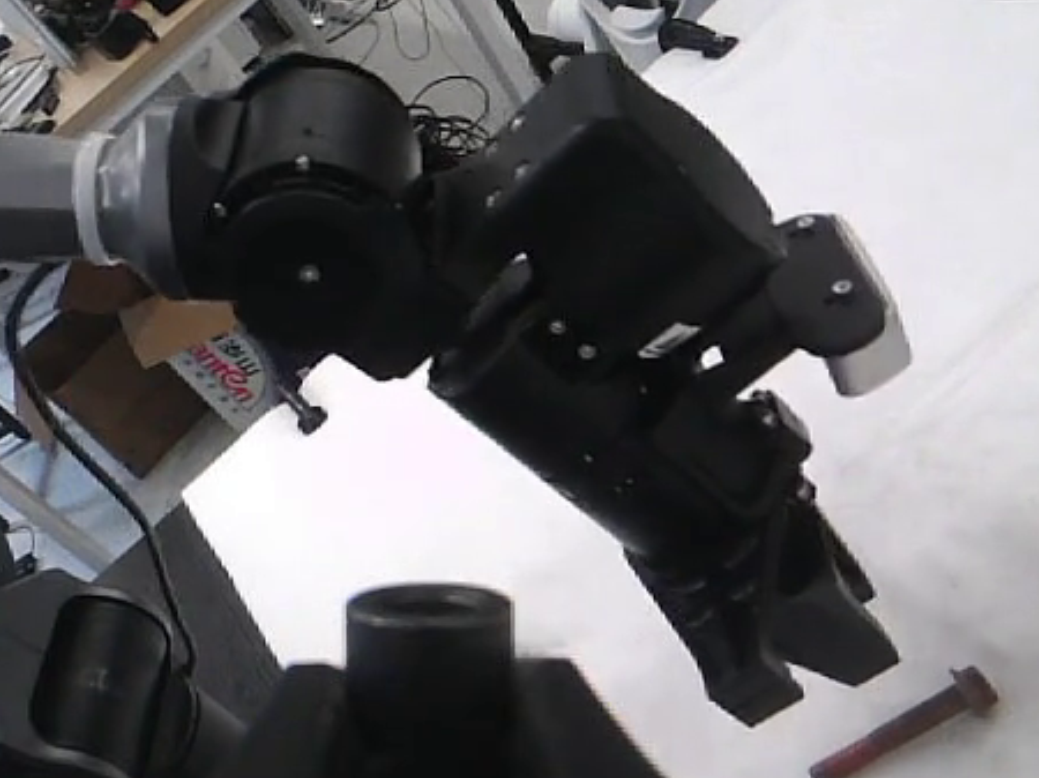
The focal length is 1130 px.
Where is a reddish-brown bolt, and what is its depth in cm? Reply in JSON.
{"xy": [968, 698], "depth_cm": 42.9}
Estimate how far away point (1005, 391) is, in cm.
51.3
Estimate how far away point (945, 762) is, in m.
0.423
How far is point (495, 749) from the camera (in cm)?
10.9
